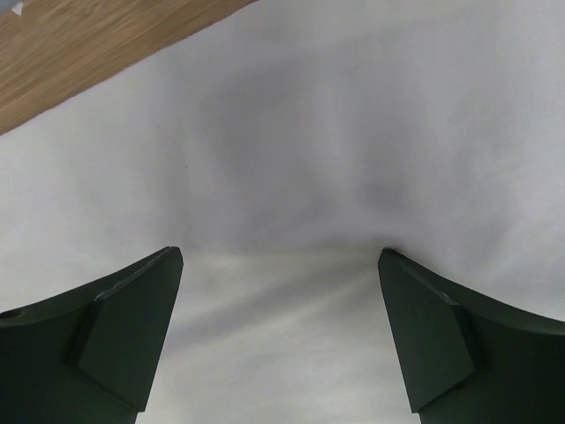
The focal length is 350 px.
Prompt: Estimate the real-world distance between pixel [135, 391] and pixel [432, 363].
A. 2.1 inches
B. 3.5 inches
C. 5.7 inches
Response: B.

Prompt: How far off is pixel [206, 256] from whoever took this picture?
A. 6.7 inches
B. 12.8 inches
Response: A.

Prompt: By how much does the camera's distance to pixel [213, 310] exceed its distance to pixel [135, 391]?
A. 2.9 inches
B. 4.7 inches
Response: A.

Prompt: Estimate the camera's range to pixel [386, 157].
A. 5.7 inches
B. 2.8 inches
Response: A.

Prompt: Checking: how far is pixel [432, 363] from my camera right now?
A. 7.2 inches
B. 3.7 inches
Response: B.

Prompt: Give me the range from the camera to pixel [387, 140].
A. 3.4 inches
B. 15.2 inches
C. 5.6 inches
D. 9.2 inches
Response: C.

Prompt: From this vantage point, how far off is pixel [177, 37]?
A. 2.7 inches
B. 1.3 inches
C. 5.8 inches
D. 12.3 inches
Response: C.

